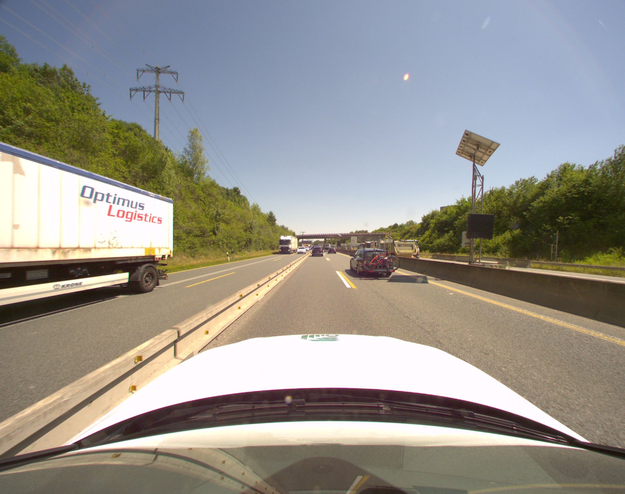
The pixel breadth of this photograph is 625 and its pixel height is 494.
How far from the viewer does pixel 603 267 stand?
776 inches

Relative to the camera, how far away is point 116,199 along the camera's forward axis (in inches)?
262

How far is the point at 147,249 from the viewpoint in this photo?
7.87 m

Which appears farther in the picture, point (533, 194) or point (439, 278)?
point (533, 194)

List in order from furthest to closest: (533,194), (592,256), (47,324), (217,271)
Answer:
(533,194), (592,256), (217,271), (47,324)

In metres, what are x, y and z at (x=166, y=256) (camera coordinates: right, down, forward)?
(-5.79, 0.42, 9.04)

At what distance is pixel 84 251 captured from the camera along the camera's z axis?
5.76 m

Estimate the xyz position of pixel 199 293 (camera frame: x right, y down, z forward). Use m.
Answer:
(-3.89, 1.58, 7.76)

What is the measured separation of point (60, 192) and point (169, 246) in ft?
13.5

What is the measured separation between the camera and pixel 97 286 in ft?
20.5

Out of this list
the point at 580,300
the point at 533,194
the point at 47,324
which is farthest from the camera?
the point at 533,194

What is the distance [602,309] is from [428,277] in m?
6.32

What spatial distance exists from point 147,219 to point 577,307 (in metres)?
12.2

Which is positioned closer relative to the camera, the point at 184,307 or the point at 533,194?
the point at 184,307

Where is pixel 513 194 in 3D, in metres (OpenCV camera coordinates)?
(34.64, -8.85, 41.27)

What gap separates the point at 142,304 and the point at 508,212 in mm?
51091

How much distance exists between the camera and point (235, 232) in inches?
1400

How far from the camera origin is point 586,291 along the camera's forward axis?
17.4 ft

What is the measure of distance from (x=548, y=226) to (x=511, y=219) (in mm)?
14957

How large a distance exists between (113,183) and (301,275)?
27.9 ft

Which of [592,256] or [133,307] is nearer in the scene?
[133,307]

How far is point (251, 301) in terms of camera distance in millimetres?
6132

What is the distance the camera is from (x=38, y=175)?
4.79m
